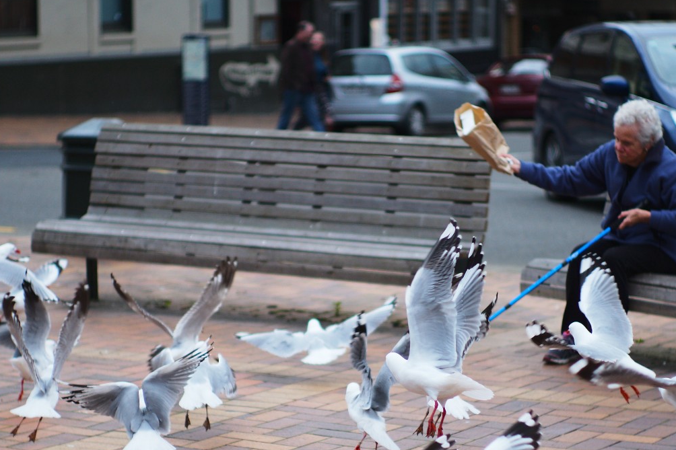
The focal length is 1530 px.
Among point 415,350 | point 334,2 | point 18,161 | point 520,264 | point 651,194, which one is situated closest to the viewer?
point 415,350

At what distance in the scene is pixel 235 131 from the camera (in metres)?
9.63

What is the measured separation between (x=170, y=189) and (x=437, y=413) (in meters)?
3.66

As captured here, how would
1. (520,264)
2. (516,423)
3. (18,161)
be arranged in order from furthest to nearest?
1. (18,161)
2. (520,264)
3. (516,423)

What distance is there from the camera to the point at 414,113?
26060 mm

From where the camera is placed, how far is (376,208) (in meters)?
9.01

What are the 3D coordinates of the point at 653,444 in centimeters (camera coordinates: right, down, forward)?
(134, 93, 643)

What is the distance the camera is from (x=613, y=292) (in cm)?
635

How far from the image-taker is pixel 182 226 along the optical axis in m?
9.55

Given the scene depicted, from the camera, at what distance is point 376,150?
9.05 m

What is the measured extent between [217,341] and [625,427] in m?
2.71

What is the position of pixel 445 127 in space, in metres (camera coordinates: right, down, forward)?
(1.94, -1.76, 27.51)

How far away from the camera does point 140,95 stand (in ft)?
104

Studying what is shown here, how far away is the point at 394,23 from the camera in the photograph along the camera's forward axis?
38334 millimetres

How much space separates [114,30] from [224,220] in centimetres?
2245

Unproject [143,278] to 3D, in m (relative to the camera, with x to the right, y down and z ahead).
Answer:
(-1.36, 0.37, 10.78)

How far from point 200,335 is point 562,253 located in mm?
4455

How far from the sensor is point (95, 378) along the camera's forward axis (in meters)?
7.52

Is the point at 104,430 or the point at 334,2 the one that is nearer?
the point at 104,430

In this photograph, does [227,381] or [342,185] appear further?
[342,185]

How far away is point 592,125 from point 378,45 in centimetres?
1700

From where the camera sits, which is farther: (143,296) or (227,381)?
(143,296)

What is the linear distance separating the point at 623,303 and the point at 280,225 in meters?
2.40
